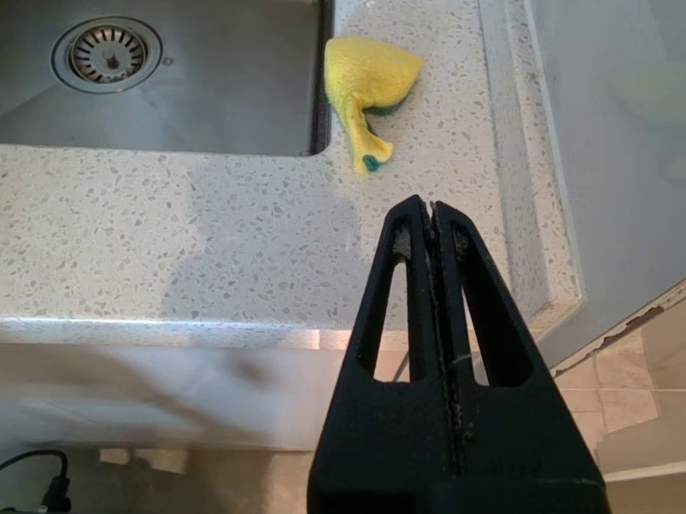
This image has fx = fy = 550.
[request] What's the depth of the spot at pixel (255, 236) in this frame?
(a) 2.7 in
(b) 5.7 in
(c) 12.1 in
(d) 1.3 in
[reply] (c)
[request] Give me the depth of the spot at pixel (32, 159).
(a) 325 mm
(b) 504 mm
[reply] (a)
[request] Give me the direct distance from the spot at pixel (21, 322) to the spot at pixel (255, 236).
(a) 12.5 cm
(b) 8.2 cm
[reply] (a)
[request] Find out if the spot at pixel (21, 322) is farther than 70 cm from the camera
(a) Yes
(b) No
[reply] (b)
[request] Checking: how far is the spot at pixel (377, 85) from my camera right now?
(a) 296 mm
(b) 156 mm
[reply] (a)
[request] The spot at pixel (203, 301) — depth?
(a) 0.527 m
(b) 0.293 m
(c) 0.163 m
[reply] (b)
